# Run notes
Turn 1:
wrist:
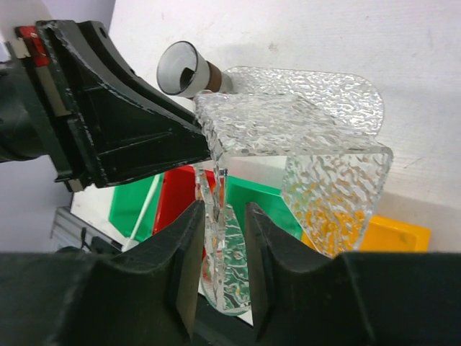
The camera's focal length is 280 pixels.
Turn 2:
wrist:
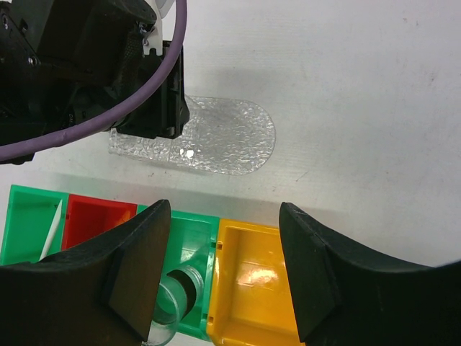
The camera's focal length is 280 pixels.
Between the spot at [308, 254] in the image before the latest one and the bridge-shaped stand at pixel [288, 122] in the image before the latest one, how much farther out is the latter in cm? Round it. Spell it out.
Seven centimetres.
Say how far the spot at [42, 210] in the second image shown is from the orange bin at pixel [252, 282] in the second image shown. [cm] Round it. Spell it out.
Thirty-nine centimetres.
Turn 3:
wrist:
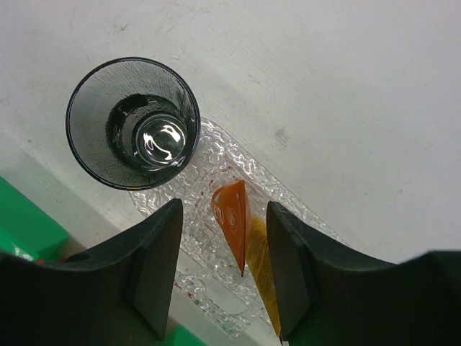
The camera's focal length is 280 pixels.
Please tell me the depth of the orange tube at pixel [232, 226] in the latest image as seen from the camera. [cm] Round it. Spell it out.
Fifteen centimetres.
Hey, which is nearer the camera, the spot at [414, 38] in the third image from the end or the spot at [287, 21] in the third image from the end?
The spot at [414, 38] in the third image from the end.
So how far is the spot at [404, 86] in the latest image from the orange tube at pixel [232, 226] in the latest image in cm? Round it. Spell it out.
Twenty-seven centimetres.
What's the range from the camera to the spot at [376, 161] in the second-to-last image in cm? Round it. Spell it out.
Thirty-eight centimetres.
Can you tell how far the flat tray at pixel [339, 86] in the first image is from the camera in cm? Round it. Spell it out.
Forty centimetres.
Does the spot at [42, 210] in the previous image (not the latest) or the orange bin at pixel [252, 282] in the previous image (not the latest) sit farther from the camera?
The spot at [42, 210] in the previous image (not the latest).
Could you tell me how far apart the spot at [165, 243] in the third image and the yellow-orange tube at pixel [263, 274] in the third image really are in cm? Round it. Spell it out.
Eight centimetres.
